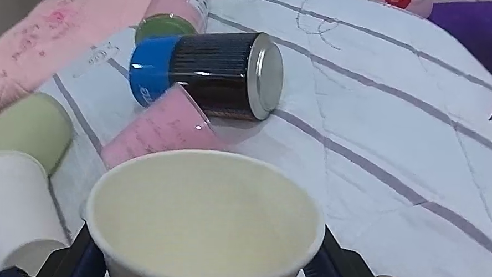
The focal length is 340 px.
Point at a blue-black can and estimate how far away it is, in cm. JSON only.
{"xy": [232, 75], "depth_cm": 22.5}
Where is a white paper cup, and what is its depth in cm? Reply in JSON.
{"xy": [8, 188], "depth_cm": 20.3}
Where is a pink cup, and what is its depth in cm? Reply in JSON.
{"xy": [174, 123], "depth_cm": 20.1}
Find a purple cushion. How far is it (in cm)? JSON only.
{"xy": [469, 23], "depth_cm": 45.1}
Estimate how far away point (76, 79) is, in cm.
40.6
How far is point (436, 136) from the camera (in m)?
0.19
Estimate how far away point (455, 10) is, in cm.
47.6
